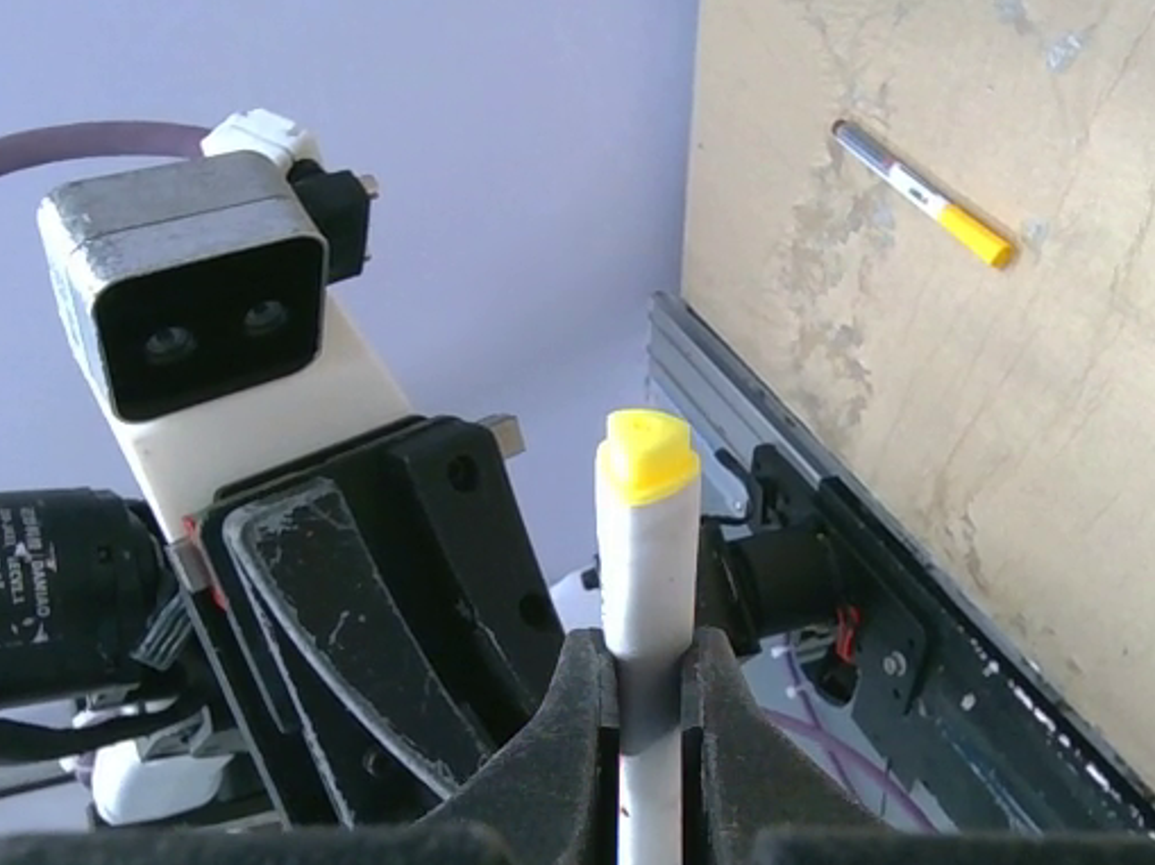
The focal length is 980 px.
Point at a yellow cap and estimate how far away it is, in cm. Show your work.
Position in the image: (650, 464)
Opposite edges: (599, 468), (690, 439)
Apparent span = sqrt((690 - 599)^2 + (468 - 439)^2) = 96 px
Real span: about 1.1 cm
Distance = focal length * real span / apparent span = 980 * 1.1 / 96 = 11.2 cm
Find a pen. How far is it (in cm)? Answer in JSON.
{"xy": [983, 241], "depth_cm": 41.9}
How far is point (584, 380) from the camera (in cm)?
80.9
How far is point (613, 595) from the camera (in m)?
0.12
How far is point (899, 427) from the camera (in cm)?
52.4
